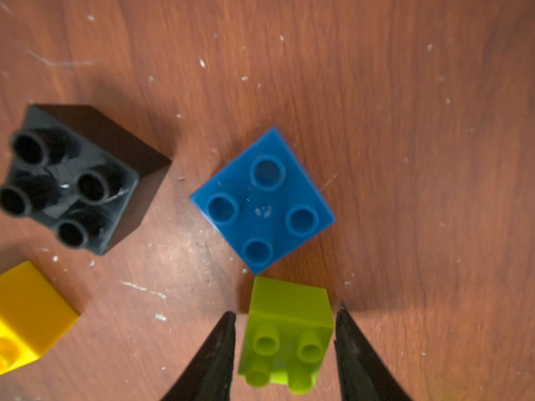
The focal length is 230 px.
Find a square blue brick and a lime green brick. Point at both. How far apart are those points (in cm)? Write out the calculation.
Square blue brick: pixel (262, 201), depth ≈ 7.0 cm
Lime green brick: pixel (289, 333), depth ≈ 7.8 cm
Offset in the image plane ≈ 4.3 cm
Depth offset = 7.8 - 7.0 = 0.8 cm
Distance = √(offset in the image plane² + depth offset²) = √(4.3² + 0.8²) = 4.4 cm
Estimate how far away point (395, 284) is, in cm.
9.5
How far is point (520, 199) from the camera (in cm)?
8.4
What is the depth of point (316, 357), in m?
0.078
